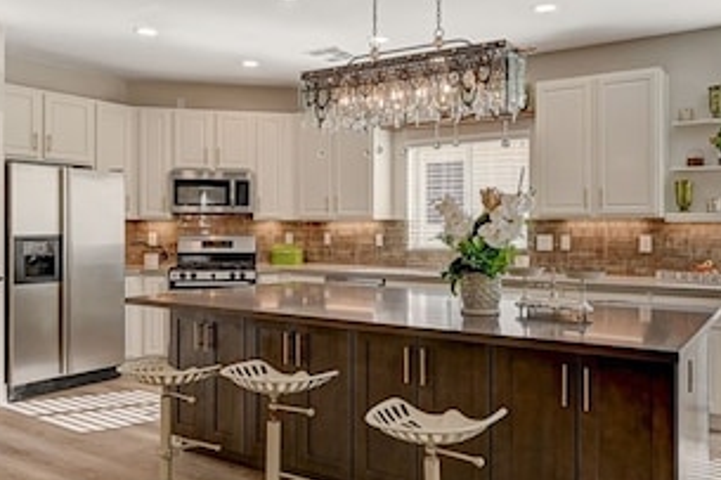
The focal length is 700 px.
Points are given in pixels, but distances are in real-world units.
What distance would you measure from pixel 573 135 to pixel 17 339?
4.53 metres

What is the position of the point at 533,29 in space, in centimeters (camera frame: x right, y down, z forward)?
(129, -156, 509)

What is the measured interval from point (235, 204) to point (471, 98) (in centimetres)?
399

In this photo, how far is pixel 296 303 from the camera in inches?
146

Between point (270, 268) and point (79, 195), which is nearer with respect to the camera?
point (79, 195)

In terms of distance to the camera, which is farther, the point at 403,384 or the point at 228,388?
the point at 228,388

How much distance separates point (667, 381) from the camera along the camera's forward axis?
243 centimetres

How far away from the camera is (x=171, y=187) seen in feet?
22.4

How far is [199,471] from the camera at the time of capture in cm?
391

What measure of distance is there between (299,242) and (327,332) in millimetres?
4137

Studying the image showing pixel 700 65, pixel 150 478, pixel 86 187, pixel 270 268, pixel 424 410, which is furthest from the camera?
pixel 270 268

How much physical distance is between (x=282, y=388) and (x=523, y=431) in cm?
98

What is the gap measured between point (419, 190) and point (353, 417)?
3.70m

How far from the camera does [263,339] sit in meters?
3.72

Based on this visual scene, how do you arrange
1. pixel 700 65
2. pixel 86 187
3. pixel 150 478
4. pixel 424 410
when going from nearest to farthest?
1. pixel 424 410
2. pixel 150 478
3. pixel 700 65
4. pixel 86 187

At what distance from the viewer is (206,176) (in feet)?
22.5

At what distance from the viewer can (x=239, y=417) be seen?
390 cm

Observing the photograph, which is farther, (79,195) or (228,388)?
(79,195)

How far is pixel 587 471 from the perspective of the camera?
264cm

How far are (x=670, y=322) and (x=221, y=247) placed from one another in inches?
187

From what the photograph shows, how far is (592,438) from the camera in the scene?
2624 mm

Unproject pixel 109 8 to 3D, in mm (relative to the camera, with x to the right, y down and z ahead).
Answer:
(-1646, -1539, 4745)

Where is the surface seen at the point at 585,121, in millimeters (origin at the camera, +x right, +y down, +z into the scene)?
(1745, -915, 5299)
